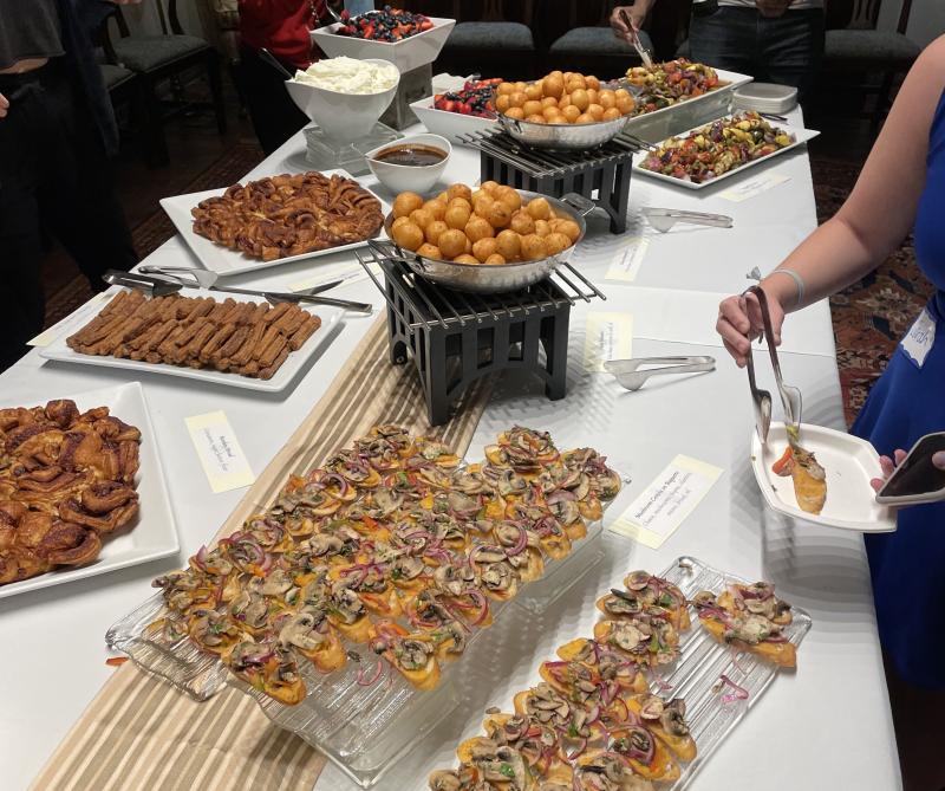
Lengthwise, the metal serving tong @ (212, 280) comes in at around 0.45 m.
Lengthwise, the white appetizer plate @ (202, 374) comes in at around 0.44 m.
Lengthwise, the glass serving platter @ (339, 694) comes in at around 0.53 m.
